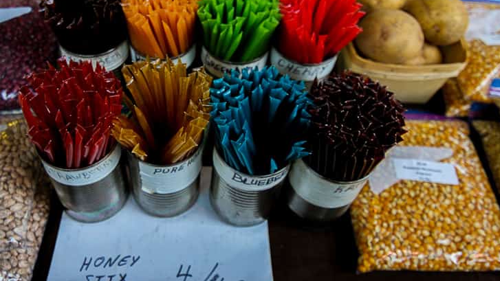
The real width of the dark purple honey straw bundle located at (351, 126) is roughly 9.1 cm.
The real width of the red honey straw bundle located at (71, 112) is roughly 9.2 cm.
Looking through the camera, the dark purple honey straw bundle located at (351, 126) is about 45.2 cm away.
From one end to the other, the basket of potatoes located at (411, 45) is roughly 16.3 cm.
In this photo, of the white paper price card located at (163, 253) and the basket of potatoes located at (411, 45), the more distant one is the basket of potatoes.
